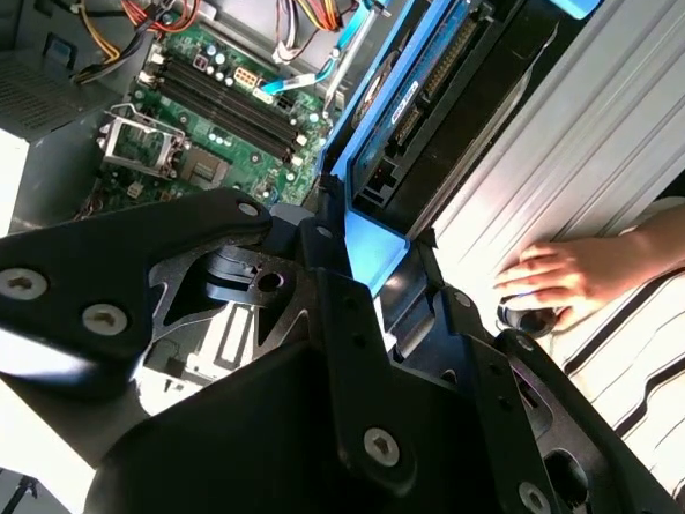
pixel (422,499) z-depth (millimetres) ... 66
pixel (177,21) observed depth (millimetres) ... 374
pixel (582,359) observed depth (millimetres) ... 602
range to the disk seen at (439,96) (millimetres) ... 129
